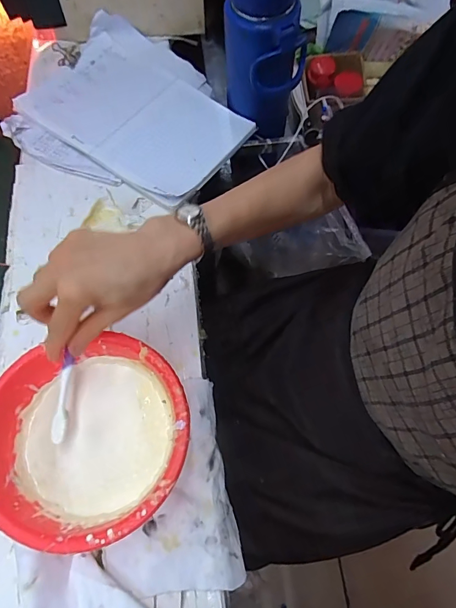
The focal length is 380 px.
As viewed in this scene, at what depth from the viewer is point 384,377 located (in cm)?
29.7

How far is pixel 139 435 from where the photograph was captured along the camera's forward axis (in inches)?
15.54

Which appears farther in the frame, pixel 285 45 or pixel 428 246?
pixel 285 45

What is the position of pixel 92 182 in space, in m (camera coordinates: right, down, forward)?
(-0.193, -0.170, 0.548)

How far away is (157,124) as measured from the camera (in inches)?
23.47

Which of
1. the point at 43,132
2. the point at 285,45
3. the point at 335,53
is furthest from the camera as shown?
the point at 335,53

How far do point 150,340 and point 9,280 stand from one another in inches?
7.84

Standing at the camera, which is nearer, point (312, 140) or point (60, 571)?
point (60, 571)

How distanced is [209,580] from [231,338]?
0.945ft

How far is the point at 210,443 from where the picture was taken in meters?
0.41

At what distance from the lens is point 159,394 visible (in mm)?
405

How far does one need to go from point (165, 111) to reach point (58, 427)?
49.1 cm

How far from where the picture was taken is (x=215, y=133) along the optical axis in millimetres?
594

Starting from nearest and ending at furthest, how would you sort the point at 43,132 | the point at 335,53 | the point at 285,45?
the point at 285,45 → the point at 43,132 → the point at 335,53

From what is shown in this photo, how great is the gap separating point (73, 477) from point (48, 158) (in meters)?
0.44

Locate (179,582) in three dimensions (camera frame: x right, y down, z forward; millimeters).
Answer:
(-47, 271, 357)

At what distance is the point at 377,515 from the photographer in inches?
16.23

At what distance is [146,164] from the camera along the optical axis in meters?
0.55

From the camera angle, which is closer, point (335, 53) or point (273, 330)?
point (273, 330)

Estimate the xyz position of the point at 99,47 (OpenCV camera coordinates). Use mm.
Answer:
(-210, -419, 644)

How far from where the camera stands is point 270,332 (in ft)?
1.70

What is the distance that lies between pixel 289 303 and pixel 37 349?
31.3cm

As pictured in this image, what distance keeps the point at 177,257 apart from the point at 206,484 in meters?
0.24
